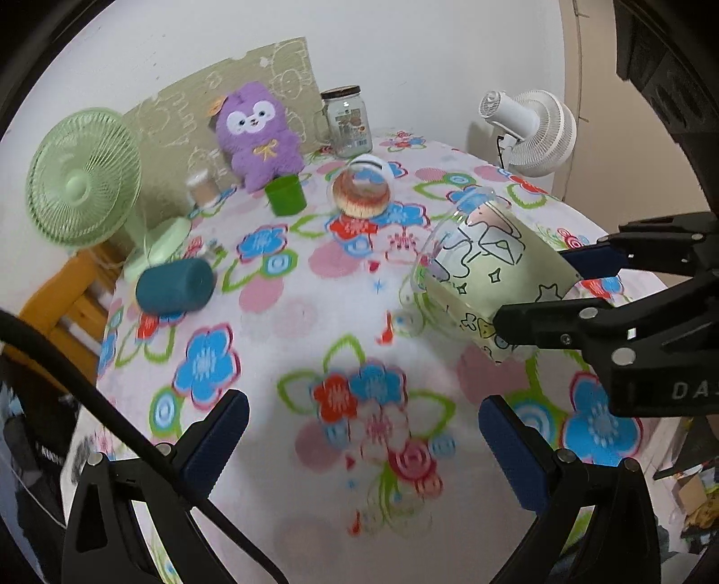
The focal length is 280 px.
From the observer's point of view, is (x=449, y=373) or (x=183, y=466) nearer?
(x=183, y=466)

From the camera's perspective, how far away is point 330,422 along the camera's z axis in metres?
0.185

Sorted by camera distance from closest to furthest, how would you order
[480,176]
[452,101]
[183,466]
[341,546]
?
1. [183,466]
2. [341,546]
3. [480,176]
4. [452,101]

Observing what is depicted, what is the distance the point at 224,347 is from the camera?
24.4cm

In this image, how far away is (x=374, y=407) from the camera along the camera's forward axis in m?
0.187

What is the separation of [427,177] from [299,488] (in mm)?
415

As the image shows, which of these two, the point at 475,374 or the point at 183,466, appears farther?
the point at 475,374

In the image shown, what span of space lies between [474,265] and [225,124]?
50.7 centimetres

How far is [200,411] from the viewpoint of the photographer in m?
0.205

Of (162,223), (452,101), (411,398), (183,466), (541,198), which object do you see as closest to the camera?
(183,466)

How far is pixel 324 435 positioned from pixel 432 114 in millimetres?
792

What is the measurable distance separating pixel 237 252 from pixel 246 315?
12.2cm

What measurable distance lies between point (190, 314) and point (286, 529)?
0.255 meters

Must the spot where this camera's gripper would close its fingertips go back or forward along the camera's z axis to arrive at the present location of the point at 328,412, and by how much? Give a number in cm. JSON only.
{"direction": "forward", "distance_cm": 6.0}

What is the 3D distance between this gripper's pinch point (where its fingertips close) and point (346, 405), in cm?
6.9

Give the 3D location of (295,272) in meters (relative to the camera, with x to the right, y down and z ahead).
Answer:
(-0.071, -0.043, 0.287)

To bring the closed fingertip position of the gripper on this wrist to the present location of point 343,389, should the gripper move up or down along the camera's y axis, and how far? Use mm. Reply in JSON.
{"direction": "down", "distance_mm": 22}

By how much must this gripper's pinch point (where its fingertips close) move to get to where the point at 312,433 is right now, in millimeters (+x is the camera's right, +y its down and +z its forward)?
(-36, 51, 52)

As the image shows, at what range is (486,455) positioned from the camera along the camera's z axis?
150 mm

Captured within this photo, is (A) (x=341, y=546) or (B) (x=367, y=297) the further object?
(B) (x=367, y=297)

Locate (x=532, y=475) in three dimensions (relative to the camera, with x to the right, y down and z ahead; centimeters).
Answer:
(5.2, 5.0, 6.2)

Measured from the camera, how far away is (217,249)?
352 millimetres

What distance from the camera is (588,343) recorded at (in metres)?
0.070

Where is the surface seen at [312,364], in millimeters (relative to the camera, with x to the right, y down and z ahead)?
(-39, 41, 217)

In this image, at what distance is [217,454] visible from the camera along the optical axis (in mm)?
78

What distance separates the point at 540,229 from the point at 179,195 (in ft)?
2.127

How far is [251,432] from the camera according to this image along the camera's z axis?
188 millimetres
